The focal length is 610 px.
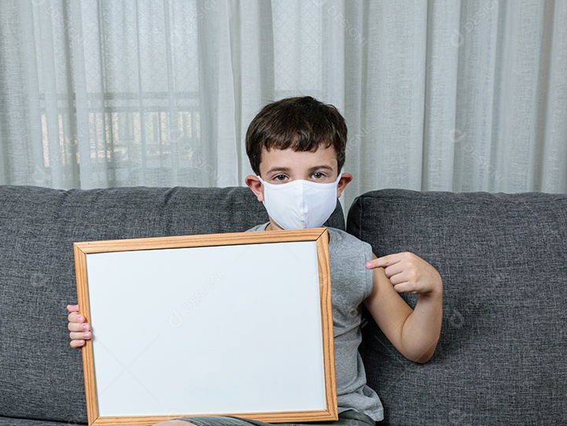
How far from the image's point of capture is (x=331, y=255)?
3.99 feet

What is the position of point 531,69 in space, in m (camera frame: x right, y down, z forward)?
(0.71, -0.41, 1.77)

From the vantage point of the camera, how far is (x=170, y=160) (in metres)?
1.85

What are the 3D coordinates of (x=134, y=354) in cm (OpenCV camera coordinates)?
(-28, 26, 112)

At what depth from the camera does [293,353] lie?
1109 millimetres

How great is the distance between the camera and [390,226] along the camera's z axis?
4.28ft

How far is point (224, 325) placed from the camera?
1.12 meters

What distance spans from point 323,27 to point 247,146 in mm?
685

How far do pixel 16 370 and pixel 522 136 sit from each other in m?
1.47

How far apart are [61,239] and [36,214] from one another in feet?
0.30

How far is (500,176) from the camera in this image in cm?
184

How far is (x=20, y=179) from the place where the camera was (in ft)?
6.17

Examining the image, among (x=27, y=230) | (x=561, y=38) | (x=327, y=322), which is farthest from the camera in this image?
(x=561, y=38)

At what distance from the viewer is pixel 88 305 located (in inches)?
44.5

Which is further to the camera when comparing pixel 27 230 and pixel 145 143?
pixel 145 143

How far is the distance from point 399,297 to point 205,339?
388 millimetres

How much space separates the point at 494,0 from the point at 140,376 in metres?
1.41

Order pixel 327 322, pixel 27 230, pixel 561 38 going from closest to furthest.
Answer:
pixel 327 322
pixel 27 230
pixel 561 38

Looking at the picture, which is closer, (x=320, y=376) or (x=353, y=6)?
(x=320, y=376)

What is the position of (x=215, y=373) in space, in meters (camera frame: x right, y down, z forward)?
(-0.13, 0.30, 1.12)

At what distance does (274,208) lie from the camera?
1.15m

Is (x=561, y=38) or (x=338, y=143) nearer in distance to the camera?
(x=338, y=143)

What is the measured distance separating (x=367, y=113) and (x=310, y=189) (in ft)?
2.58
